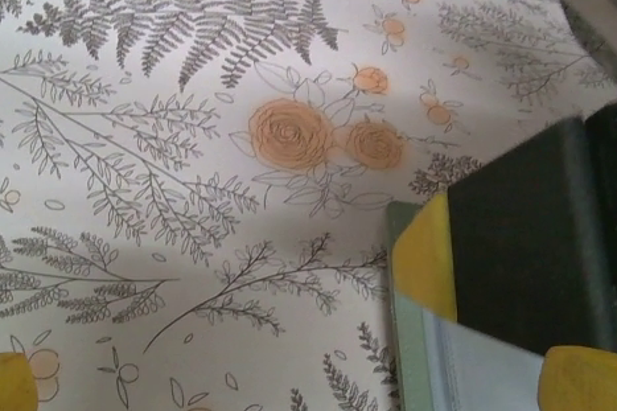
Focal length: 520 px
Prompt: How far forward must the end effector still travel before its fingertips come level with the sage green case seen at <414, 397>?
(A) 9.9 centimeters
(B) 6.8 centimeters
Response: B

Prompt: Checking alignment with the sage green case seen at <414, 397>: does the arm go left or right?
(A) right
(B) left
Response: A

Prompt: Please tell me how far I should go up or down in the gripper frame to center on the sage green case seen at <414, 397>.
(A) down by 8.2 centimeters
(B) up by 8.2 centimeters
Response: A

